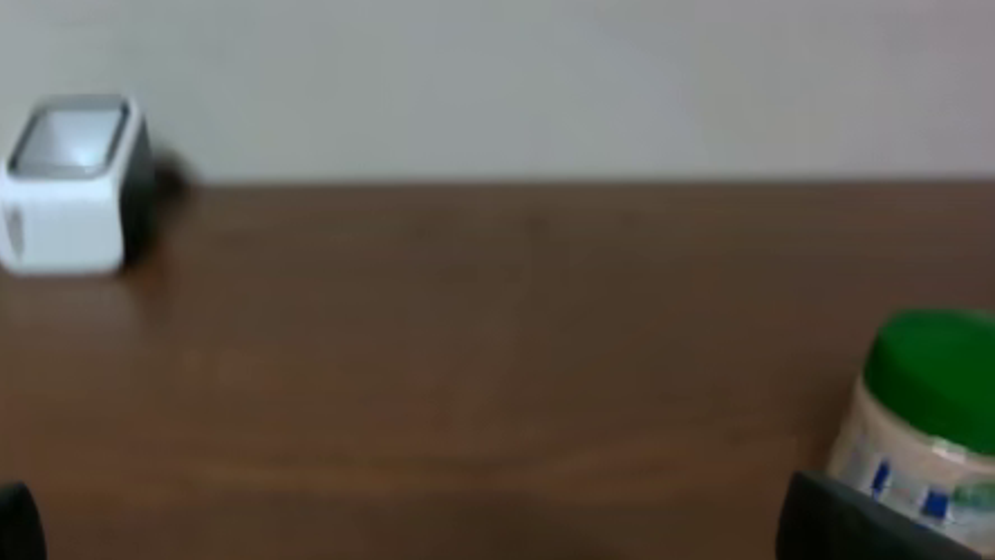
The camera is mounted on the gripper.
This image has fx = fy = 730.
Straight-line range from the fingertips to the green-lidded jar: 0.255 meters.
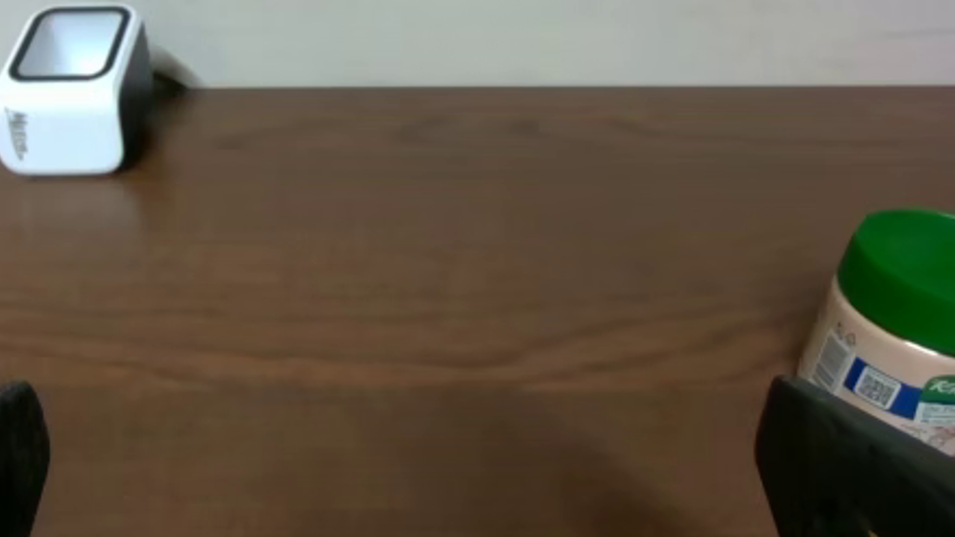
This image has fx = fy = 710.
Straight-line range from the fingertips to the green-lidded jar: 0.255 meters.
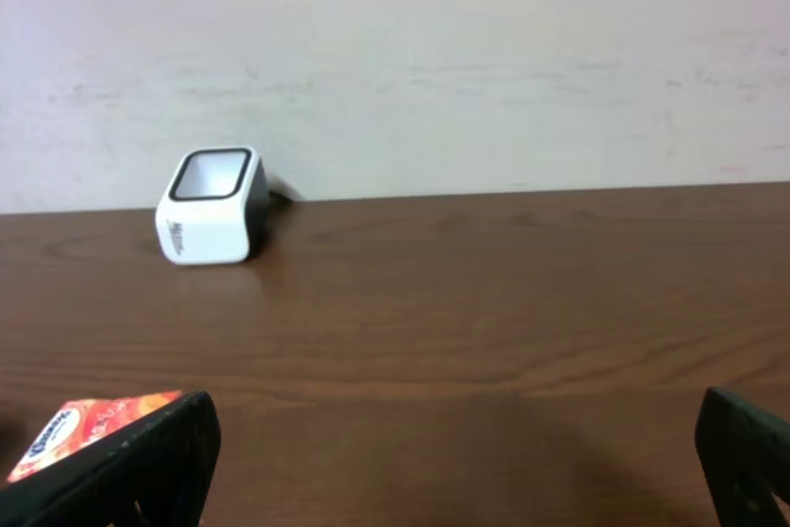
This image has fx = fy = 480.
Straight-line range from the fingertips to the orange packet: 0.293 meters.
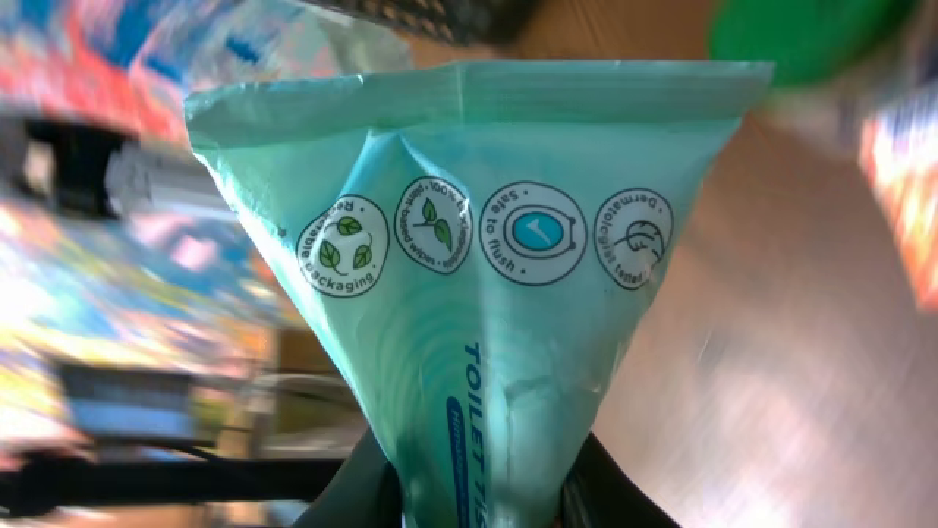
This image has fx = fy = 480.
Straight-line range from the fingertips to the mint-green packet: 0.052 meters.
